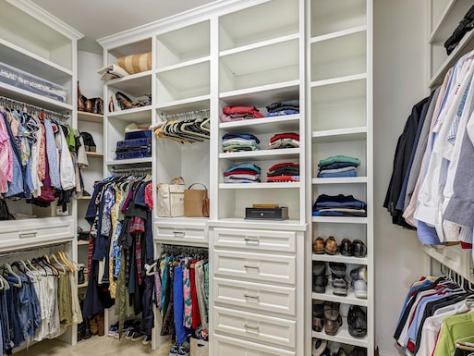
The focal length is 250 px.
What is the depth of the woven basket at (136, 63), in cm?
216.0
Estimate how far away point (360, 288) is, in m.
1.576
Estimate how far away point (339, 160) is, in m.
1.641
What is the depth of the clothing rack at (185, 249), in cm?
218.6
